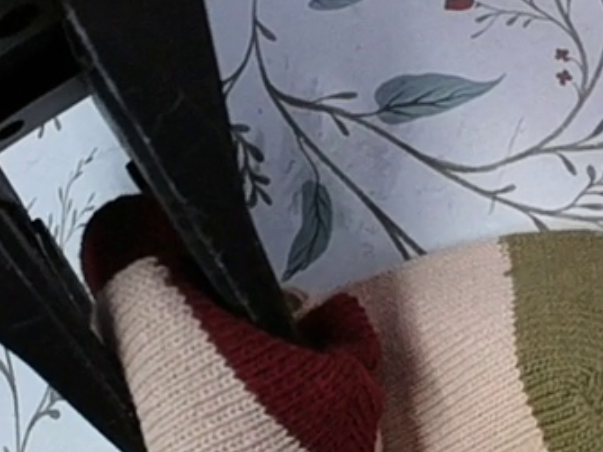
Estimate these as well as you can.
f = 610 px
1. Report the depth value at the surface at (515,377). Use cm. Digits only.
9.3
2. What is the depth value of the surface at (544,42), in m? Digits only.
0.141
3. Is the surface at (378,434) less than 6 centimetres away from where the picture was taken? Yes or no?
No
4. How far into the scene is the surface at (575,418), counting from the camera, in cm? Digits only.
8.6
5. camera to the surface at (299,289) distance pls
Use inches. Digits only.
5.6
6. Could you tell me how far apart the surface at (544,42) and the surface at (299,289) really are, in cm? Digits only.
8.6
